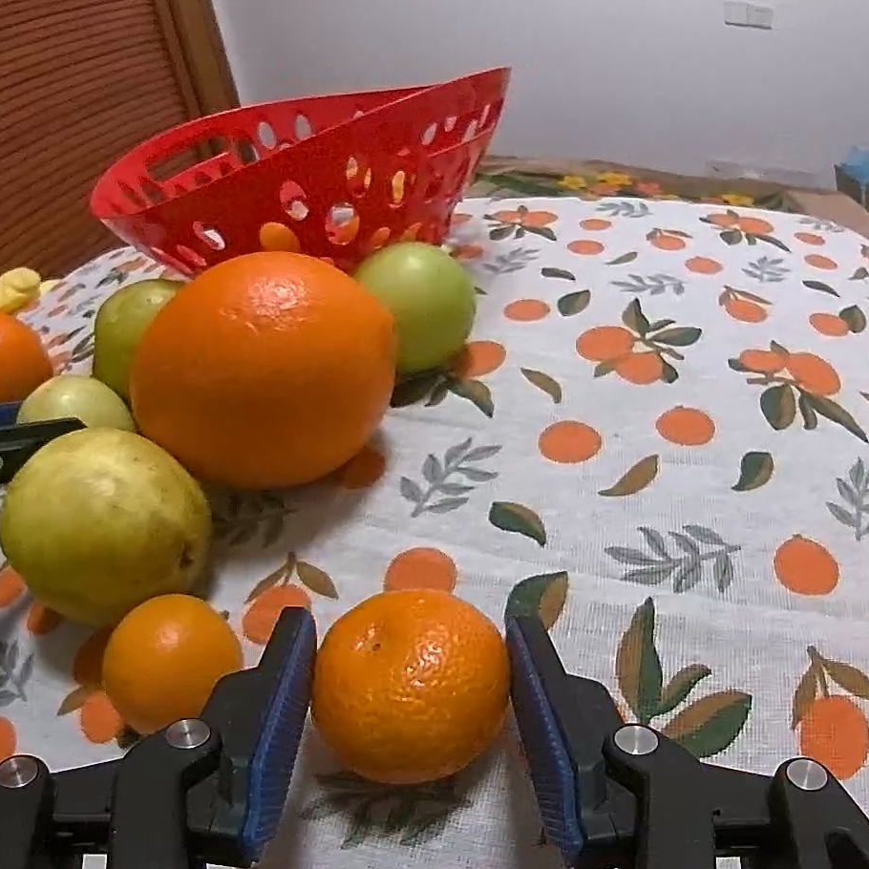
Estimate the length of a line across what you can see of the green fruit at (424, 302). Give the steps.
Physical size ≈ 4.7 cm
Edge pixels: (397, 244), (449, 356)
Size in pixels = √((449 - 397)² + (356 - 244)²) = 123 px
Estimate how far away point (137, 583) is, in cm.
14.3
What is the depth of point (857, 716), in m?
0.102
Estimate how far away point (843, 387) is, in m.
0.181
